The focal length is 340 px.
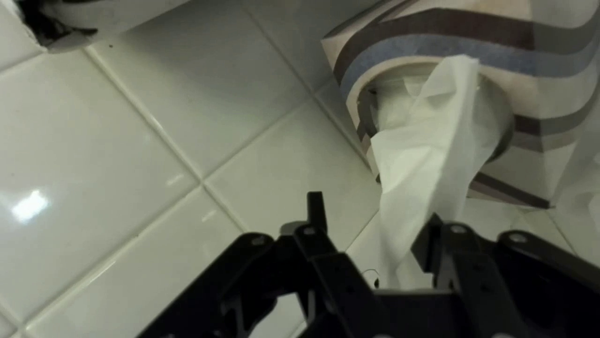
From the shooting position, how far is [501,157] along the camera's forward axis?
0.572 ft

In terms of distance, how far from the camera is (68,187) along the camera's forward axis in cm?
18.7

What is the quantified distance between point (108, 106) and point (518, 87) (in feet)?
0.703

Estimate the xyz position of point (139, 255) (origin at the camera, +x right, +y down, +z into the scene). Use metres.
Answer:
(-0.091, 0.048, 0.194)

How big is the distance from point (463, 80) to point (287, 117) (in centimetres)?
13.0

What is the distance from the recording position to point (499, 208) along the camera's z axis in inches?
13.33

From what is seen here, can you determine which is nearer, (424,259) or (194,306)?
(194,306)

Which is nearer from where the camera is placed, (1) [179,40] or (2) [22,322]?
(2) [22,322]

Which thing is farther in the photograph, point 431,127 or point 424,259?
point 431,127

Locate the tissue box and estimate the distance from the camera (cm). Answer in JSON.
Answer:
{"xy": [548, 94], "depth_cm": 15.5}

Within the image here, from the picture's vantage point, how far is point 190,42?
0.755ft

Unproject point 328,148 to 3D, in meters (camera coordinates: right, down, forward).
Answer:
(0.021, -0.017, 0.262)

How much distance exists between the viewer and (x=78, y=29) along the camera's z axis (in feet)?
0.480

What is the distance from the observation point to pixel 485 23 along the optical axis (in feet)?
0.473

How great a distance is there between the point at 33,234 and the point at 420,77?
0.215 meters

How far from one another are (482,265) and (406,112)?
11.2 centimetres

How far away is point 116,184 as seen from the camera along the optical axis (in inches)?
7.71

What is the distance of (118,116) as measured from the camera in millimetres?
204
